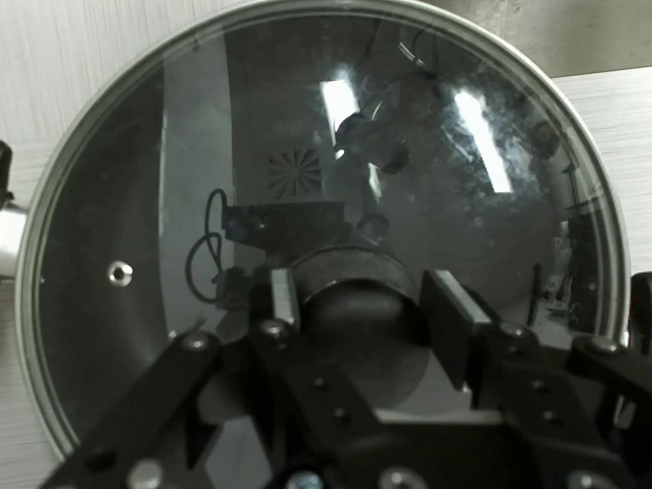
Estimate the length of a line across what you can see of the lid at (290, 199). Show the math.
True size ≈ 22.4 cm
Opposite edges: (25, 256), (588, 137)
Size in pixels = √((588 − 25)² + (256 − 137)²) = 575 px
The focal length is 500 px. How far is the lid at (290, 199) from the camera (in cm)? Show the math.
Distance from the camera = focal length × true size ÷ size in pixels = 500 × 22.4 ÷ 575 = 19.5 cm
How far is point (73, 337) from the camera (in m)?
0.20
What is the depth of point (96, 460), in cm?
8.4
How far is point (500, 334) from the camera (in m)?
0.13
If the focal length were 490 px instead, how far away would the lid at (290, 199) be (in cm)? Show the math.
Distance from the camera = focal length × true size ÷ size in pixels = 490 × 22.4 ÷ 575 = 19.1 cm
